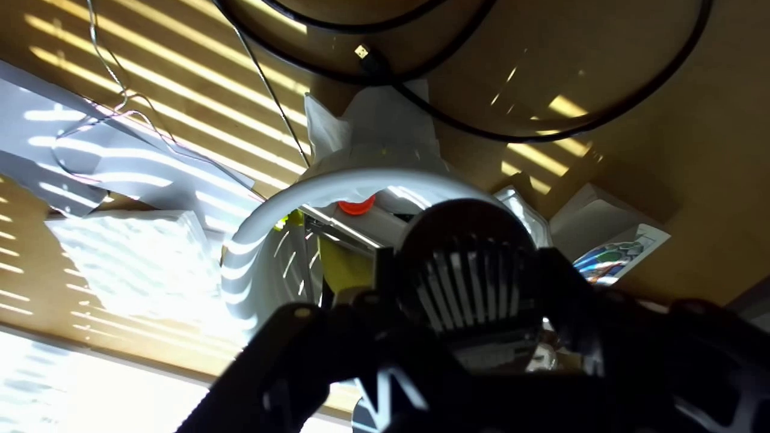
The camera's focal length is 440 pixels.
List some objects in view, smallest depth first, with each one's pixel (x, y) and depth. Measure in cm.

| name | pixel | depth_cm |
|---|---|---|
| red round cap | [351, 208] | 37.0 |
| black cable | [372, 62] | 39.7 |
| yellow object | [295, 217] | 41.1 |
| yellow object | [343, 268] | 42.3 |
| white paper stack | [159, 264] | 52.5 |

